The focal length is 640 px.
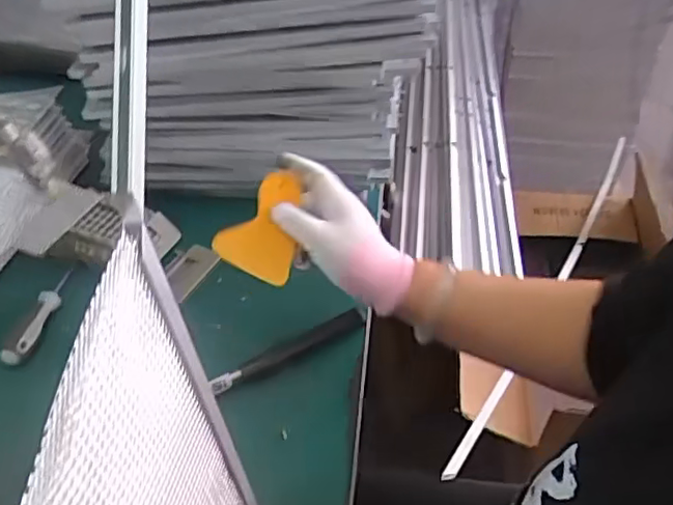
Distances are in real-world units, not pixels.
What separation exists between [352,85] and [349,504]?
0.399 m

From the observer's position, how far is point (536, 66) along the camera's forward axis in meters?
1.578

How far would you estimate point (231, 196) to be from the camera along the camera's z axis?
0.791 metres

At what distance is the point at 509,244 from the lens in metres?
1.042

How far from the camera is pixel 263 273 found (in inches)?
21.35

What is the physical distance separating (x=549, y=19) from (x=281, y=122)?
1.018 metres

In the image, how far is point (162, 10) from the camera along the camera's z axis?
1.871 ft

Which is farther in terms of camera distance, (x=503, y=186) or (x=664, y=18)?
(x=664, y=18)

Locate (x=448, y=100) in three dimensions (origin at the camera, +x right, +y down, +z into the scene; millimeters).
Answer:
(199, -272, 1140)

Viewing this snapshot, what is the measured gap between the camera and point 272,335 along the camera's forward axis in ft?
2.156

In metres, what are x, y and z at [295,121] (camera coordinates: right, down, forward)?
(-0.047, -0.147, 0.712)

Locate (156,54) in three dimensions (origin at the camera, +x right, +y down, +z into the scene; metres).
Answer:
(-0.175, -0.192, 0.606)

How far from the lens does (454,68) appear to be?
1.164 metres

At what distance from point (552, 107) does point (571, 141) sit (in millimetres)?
108

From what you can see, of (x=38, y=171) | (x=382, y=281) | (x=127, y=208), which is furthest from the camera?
(x=382, y=281)

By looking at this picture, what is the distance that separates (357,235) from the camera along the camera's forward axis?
534 mm

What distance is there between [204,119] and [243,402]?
323 mm

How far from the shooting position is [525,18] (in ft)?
4.778

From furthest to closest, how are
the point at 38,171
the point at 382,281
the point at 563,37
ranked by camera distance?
the point at 563,37 → the point at 382,281 → the point at 38,171

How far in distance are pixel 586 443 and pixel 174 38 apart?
48.7 centimetres

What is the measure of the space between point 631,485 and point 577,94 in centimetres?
153.7

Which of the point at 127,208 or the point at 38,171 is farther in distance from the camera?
the point at 38,171
